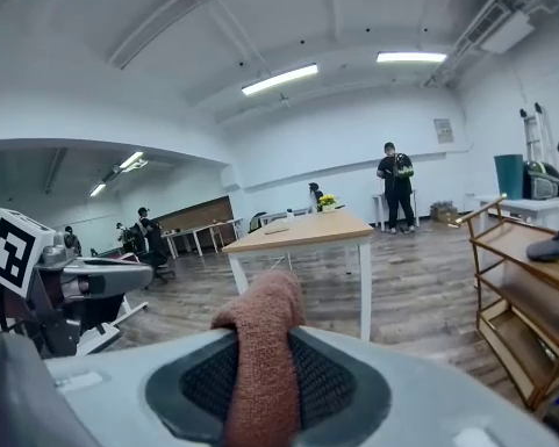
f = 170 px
The distance from the camera to the point at (414, 175) is 3.4 m.
The direct distance between the point at (121, 156) and the point at (414, 175) works out to 6.9 m.
Between the point at (135, 158) and the point at (171, 95), the object deeper in the scene is the point at (135, 158).
The z-distance from the camera to the point at (409, 298) is 1.2 m.
The point at (171, 95) and the point at (167, 112) are 0.4 m apart.
The distance between the lens and the point at (167, 112) is 2.4 m.
Relative to the camera, the point at (121, 156) sits at a depth of 3.3 m.
Relative to the camera, the point at (251, 119) sits at a depth of 3.9 m.
